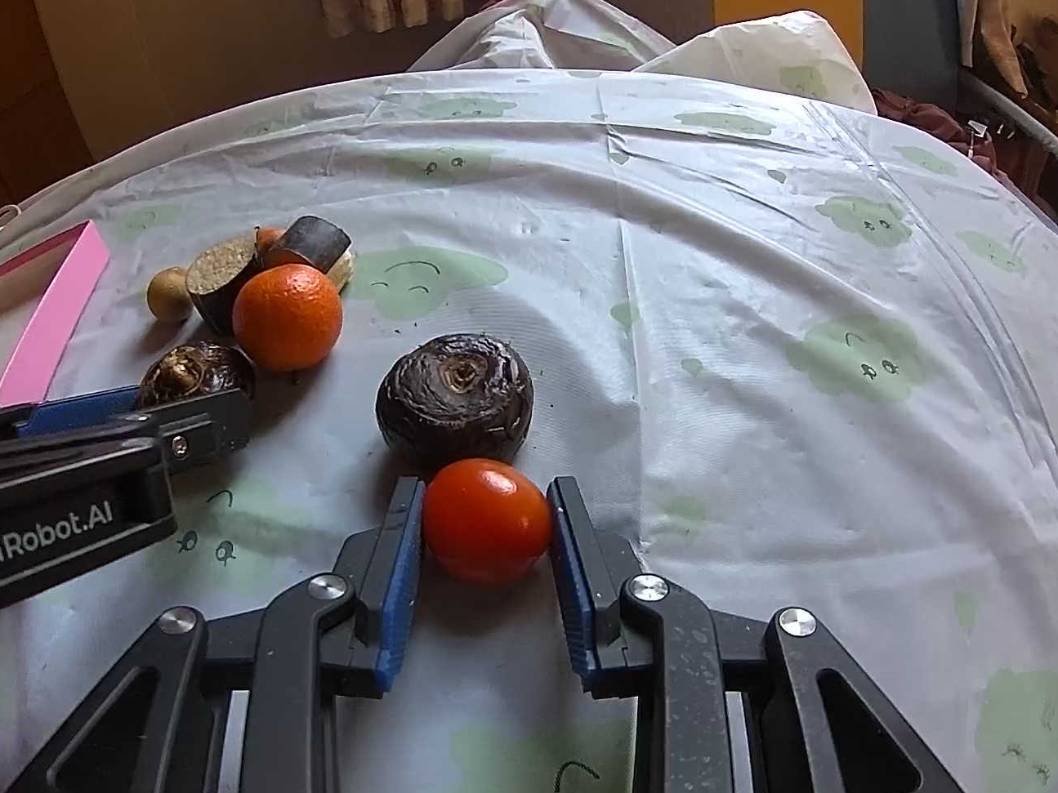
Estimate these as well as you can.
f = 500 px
To keep the tomato at column 485, row 518 from colliding with the small tan round fruit at column 167, row 289, which sideways direction in the image should it not be moved, right or left? left
Someone behind the camera is looking at the tomato at column 485, row 518. Which way should they turn their head to see the small tan round fruit at column 167, row 289, left or right? left
Someone ordered these by distance from the lens, farthest first: the tomato at column 485, row 518, then the small tan round fruit at column 167, row 289. Is that correct or wrong? wrong
If a banner gradually covered the image from the top down, which of the tomato at column 485, row 518 or the small tan round fruit at column 167, row 289 would be hidden first? the small tan round fruit
